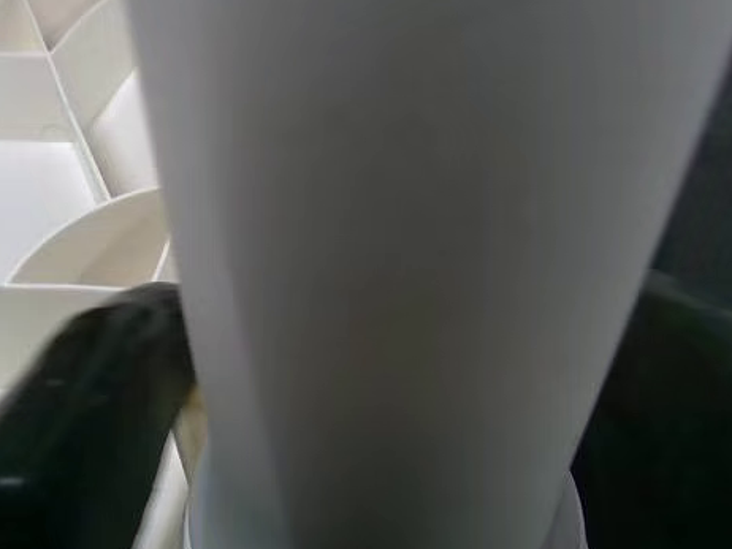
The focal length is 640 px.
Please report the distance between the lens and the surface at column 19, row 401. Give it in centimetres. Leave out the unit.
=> 6.1
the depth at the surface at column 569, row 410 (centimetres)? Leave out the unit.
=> 6.5
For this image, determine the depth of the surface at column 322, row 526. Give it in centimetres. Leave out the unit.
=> 6.4
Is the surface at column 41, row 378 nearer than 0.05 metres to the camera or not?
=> no
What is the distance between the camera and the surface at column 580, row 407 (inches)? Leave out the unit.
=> 2.6
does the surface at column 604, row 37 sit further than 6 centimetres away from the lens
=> no
